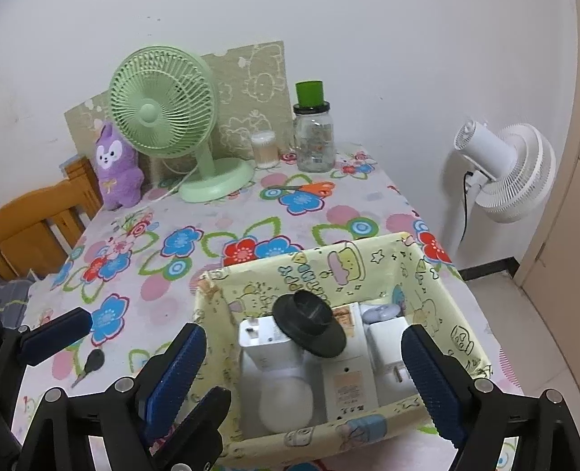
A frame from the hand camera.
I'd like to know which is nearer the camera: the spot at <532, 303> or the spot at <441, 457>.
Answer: the spot at <441, 457>
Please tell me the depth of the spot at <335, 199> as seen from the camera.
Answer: 47.5cm
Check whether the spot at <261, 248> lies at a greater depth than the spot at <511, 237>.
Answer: no
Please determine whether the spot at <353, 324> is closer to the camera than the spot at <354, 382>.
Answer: no
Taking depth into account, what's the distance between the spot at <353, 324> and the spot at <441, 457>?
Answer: 15.7cm
